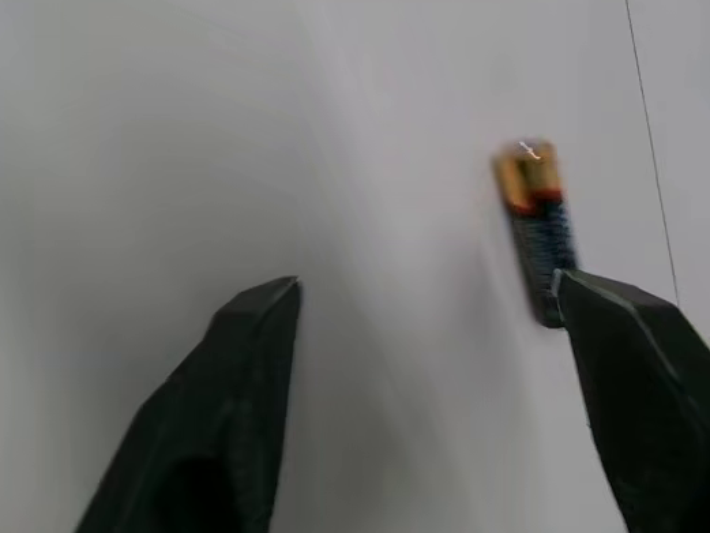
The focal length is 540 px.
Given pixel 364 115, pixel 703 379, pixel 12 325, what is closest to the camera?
pixel 703 379

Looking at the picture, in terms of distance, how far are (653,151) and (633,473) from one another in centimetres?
16.4

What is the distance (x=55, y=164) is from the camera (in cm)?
8.6

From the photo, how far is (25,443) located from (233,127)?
63 millimetres

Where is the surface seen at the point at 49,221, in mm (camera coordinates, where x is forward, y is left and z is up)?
(86, 48, 7)

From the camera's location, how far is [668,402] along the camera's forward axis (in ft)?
0.207

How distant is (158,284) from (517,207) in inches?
3.63

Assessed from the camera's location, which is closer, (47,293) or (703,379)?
(703,379)

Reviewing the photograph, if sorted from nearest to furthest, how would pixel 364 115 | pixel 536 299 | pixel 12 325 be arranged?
pixel 12 325
pixel 364 115
pixel 536 299

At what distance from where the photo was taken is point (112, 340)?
3.62 inches

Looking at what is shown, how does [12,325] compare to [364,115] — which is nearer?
[12,325]

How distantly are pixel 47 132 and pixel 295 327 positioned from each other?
0.051 metres

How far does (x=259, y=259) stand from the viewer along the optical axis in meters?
0.105

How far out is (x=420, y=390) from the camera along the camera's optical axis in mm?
130

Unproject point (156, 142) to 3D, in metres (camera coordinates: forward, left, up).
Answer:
(0.093, 0.034, 0.022)

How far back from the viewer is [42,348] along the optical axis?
0.087 m

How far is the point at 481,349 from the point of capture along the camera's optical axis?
5.60 inches

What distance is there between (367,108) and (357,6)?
0.022 m

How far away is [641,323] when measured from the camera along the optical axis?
0.230 feet

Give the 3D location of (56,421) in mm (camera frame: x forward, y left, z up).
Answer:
(89, 48, -25)

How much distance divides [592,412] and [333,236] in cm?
6.0

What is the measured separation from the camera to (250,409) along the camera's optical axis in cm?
6.9
